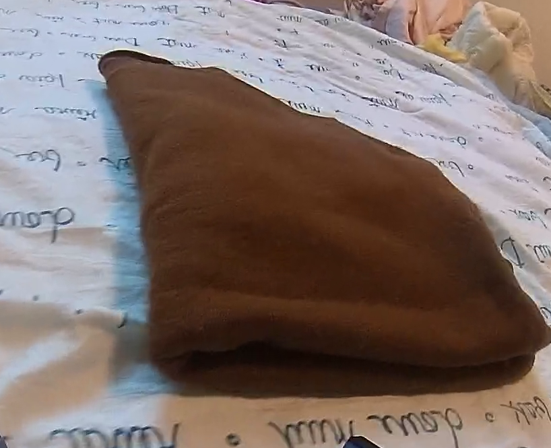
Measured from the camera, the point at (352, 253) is 9 inches away.
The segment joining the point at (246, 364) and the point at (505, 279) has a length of 6 inches.
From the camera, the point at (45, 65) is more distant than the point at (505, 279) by 4 inches.
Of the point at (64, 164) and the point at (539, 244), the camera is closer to the point at (64, 164).
